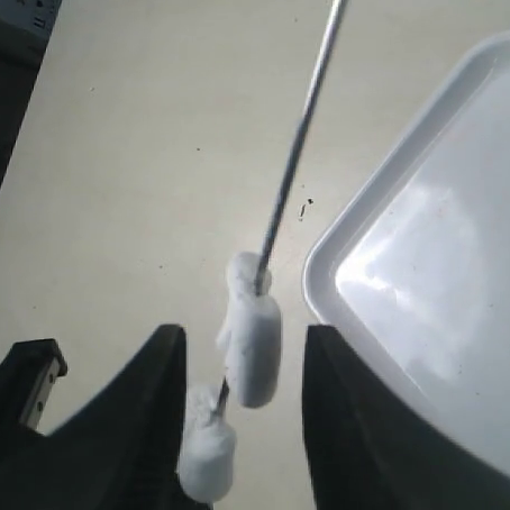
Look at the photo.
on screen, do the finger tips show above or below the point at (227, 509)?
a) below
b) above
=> b
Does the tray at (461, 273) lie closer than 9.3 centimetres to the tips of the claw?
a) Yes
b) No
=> b
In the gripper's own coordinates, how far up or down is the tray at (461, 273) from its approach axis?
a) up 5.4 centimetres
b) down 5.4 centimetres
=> b
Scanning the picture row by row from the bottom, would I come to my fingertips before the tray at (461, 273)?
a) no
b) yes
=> b
